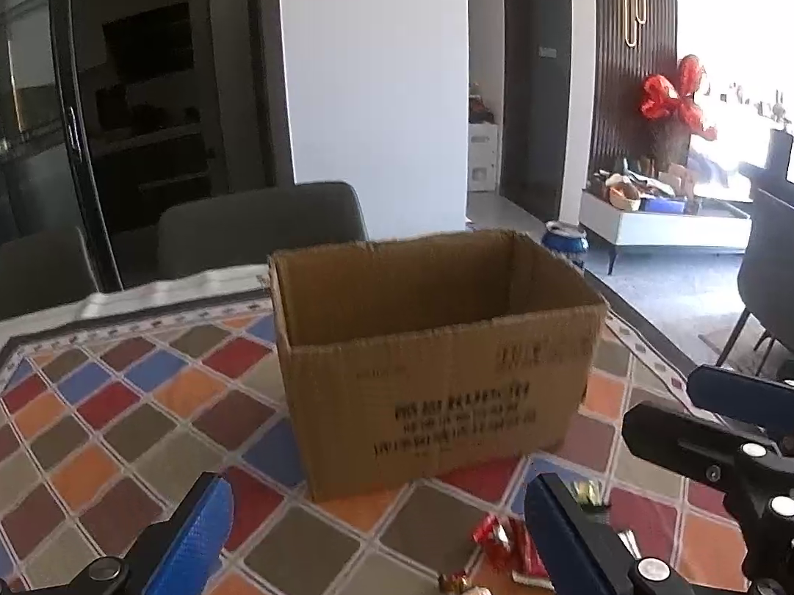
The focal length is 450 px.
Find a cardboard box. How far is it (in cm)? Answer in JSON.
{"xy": [426, 355], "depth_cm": 27.4}
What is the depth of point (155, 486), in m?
0.357
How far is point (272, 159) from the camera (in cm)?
130.3
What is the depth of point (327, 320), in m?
0.409
